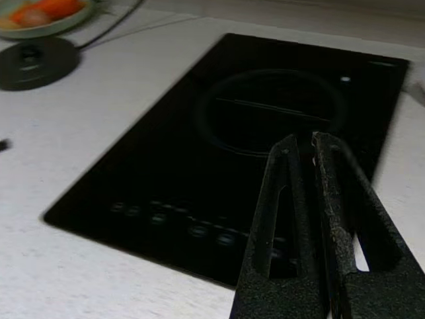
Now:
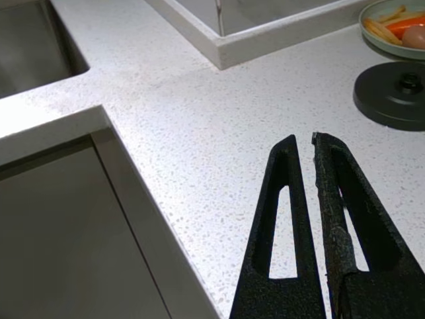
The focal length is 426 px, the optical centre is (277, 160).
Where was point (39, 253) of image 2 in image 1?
out of view
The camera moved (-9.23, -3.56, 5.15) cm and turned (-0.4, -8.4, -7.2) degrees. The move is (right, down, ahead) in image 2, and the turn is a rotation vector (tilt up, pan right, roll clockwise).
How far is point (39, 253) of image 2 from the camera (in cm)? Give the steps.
In image 1: out of view, so can't triangulate
Depth ≈ 70.0 cm
